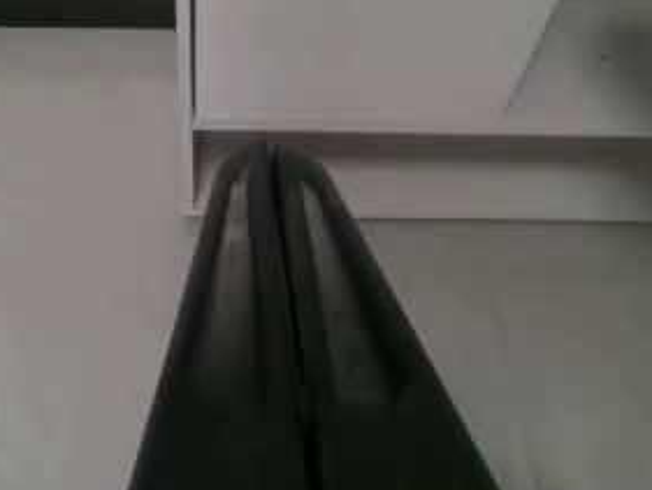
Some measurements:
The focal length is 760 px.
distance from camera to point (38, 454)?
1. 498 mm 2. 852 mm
1
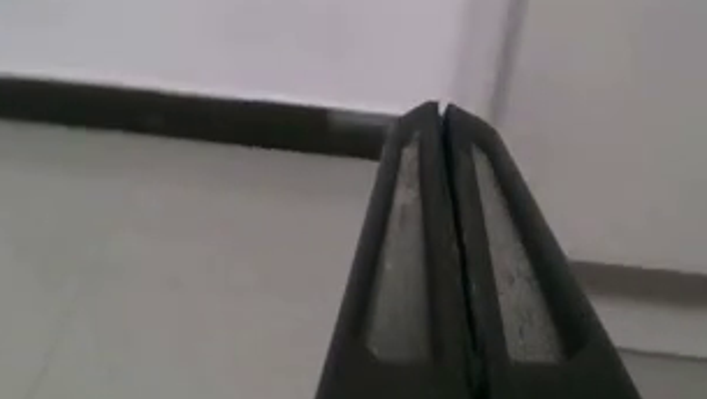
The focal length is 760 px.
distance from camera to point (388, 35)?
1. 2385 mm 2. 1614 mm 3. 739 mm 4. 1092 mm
3
